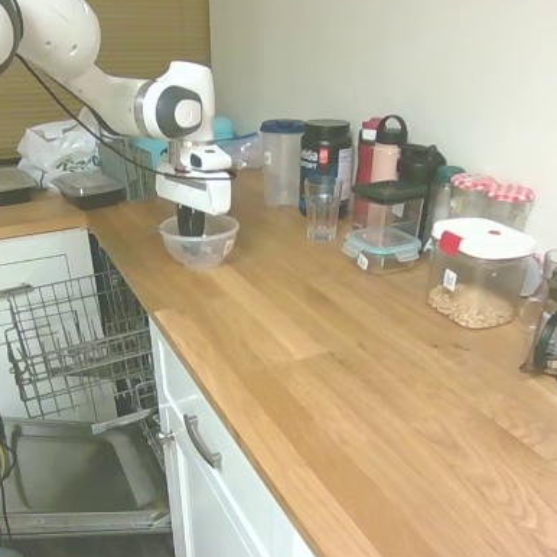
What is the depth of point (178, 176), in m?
1.09
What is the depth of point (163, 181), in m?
1.12
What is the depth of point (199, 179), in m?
1.04
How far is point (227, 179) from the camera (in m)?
1.02
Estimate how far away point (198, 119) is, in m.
0.97
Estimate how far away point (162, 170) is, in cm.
111.7
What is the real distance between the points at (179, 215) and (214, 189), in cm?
14.2
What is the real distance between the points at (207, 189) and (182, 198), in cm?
8.3
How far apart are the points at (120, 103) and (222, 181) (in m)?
0.21
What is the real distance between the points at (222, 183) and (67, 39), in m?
0.37
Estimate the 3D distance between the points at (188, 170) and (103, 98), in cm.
18.9
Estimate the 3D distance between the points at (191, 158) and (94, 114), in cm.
17.8
